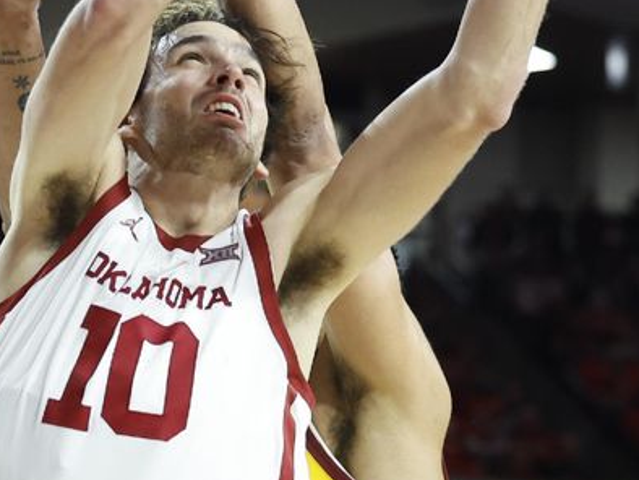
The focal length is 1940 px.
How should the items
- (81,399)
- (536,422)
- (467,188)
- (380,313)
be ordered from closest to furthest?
(81,399), (380,313), (536,422), (467,188)

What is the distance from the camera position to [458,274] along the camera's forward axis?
2087 cm

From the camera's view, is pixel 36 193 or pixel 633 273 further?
pixel 633 273

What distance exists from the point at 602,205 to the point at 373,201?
80.3ft

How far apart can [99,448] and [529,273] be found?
1786 centimetres

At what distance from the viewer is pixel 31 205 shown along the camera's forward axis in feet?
9.34

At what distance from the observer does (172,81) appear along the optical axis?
117 inches

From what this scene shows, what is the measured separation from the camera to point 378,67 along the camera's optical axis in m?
24.5

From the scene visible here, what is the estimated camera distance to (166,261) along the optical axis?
112 inches

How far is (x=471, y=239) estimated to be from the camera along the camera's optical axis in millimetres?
21226

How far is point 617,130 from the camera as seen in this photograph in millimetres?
26734

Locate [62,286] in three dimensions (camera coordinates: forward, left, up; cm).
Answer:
(280, 37, -7)

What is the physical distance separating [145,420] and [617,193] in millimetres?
24677

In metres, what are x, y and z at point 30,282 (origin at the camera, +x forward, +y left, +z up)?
(2.83, 0.42, -0.06)

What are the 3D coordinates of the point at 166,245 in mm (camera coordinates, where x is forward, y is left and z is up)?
(2892, 229, -8)

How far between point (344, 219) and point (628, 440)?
15434mm

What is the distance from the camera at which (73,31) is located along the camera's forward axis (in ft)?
9.07

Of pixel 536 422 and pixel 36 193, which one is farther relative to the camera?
pixel 536 422

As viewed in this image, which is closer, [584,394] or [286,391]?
[286,391]

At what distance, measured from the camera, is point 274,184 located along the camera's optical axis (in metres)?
3.66

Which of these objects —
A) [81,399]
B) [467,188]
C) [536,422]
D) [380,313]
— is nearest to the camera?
[81,399]

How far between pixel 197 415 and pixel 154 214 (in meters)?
0.39

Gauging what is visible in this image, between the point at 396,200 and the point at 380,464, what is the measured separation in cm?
71
